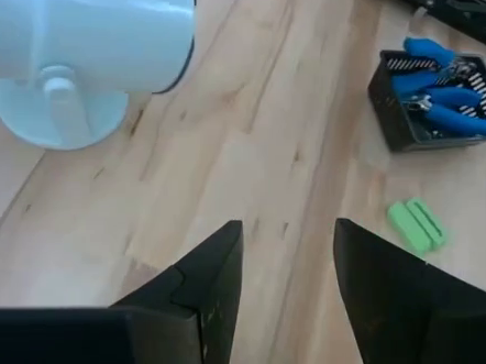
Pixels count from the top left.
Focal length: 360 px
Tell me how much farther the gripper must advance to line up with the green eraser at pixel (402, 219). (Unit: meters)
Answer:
Approx. 0.227 m.
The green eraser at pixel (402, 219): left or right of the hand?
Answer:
Right.
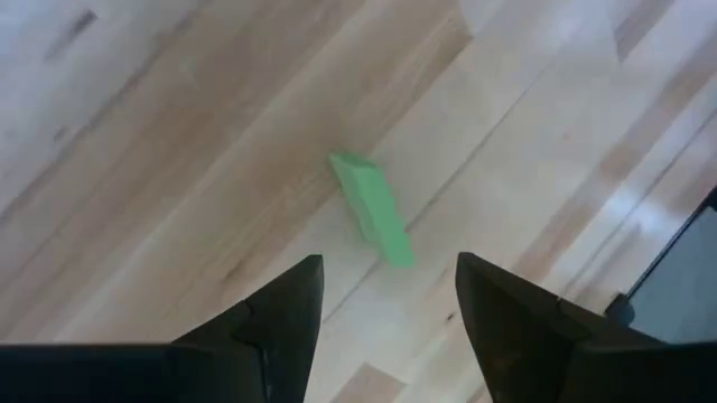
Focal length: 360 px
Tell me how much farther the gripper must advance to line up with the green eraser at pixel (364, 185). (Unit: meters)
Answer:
Approx. 0.039 m.
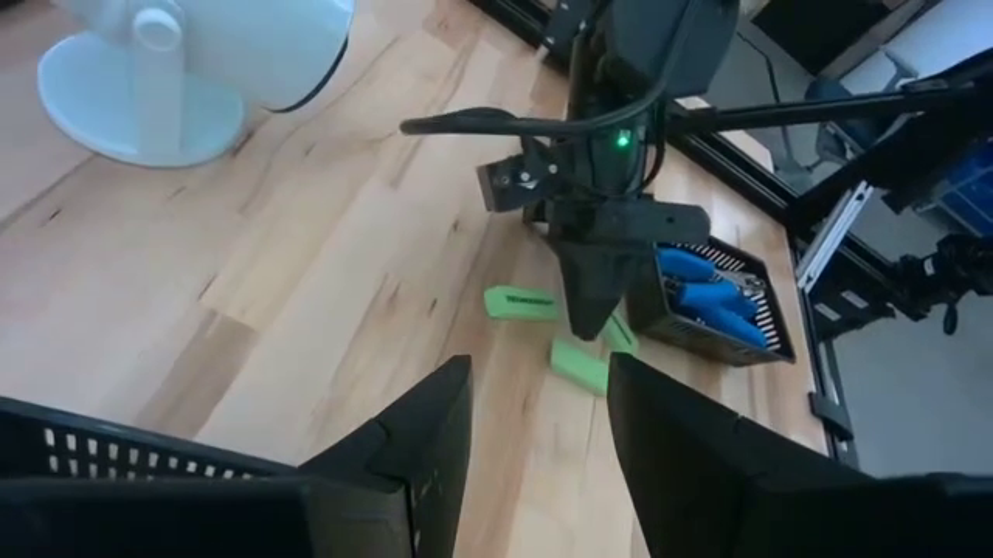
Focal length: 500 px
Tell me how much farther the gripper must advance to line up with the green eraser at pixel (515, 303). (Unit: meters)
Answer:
Approx. 0.254 m.
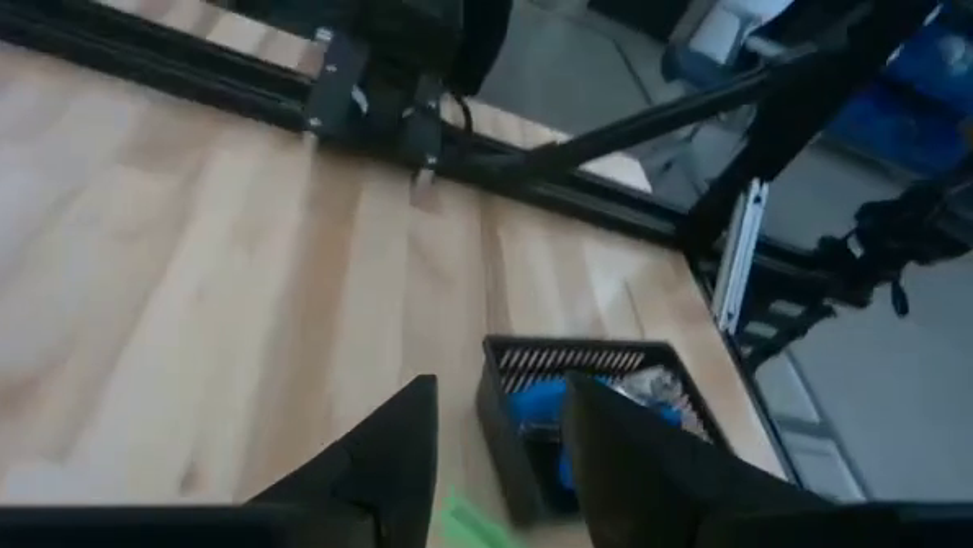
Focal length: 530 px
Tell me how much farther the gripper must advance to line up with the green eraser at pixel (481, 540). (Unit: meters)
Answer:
Approx. 0.123 m.
